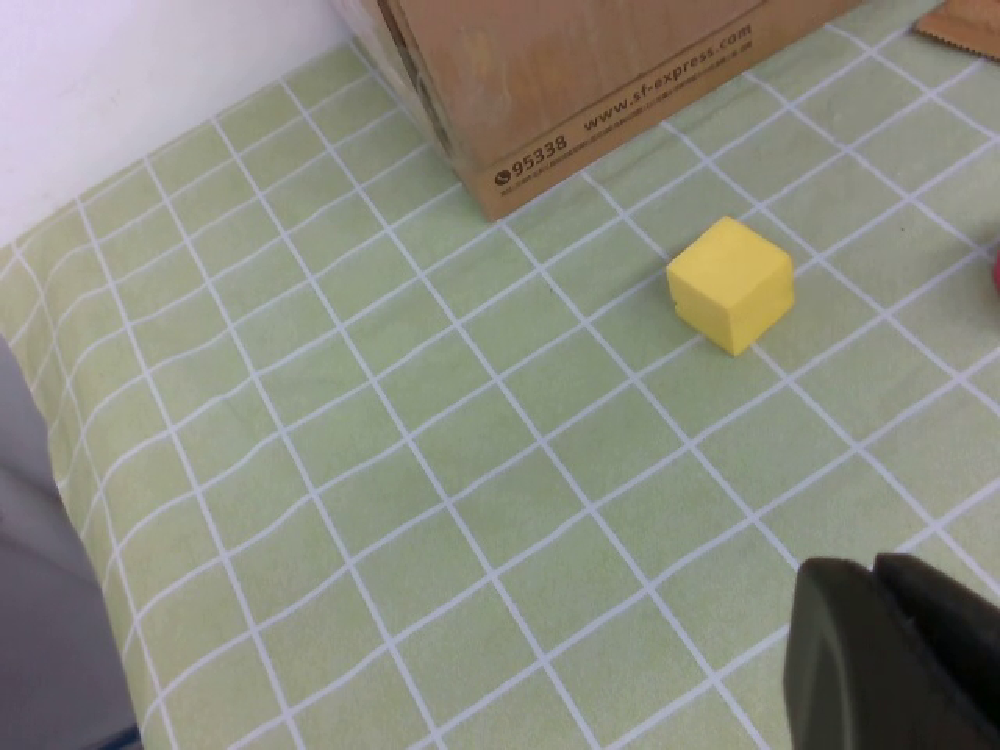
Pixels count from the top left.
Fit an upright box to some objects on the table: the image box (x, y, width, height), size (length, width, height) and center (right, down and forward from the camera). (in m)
1. yellow cube: [667, 217, 127, 139], [0.039, 0.037, 0.037], [0.098, -0.034, 0.400] m

